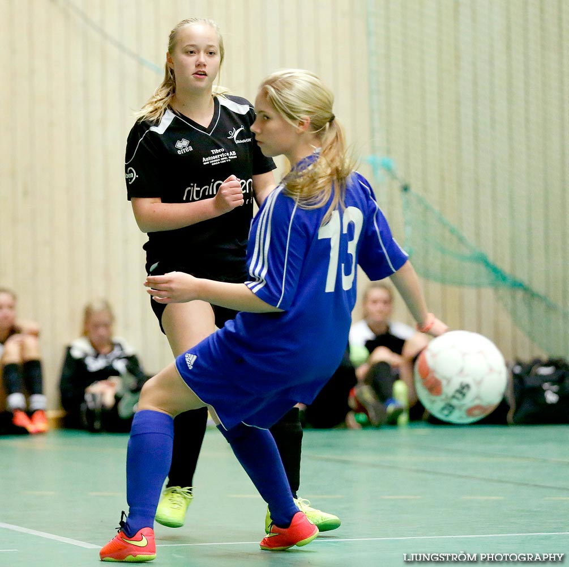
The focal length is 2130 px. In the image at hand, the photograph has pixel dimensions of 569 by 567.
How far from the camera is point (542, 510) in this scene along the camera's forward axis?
7.86 meters

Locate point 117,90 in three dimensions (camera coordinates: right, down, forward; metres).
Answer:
(-1.40, -1.61, 17.80)

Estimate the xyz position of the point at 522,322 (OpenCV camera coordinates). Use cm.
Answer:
(200, 33, 1787)

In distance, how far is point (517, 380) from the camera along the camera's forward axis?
53.1 ft

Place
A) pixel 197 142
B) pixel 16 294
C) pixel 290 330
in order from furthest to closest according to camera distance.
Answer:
pixel 16 294 > pixel 197 142 > pixel 290 330

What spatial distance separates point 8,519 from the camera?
761cm

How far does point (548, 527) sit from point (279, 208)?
1865mm

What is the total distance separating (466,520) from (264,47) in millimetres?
11498

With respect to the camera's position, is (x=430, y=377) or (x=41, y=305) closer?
(x=430, y=377)

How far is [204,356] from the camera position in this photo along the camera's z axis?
5.87 meters

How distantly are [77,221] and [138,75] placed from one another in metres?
1.36

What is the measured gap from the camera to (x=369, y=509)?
8039 millimetres

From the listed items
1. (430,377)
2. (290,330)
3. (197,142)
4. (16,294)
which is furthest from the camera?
(16,294)

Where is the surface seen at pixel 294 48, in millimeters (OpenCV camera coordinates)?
(84, -2048, 18562)

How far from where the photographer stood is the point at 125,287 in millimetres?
17766

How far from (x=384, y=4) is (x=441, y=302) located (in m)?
2.71

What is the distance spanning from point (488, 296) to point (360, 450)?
21.8ft

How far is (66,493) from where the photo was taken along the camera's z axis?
923cm

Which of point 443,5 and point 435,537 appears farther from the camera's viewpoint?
point 443,5

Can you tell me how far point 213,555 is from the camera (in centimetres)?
623

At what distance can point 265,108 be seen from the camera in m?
5.97

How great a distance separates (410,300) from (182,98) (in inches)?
54.5
